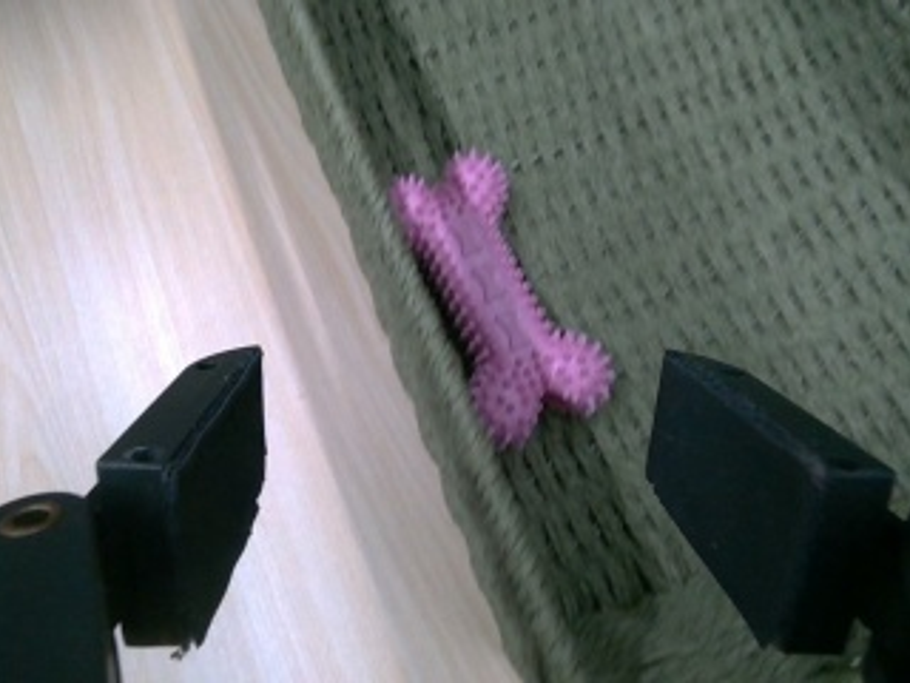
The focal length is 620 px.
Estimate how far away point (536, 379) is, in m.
0.227
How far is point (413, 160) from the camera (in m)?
0.283
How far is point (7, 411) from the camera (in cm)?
27.2
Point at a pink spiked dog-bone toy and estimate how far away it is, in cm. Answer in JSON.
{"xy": [541, 365], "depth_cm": 22.8}
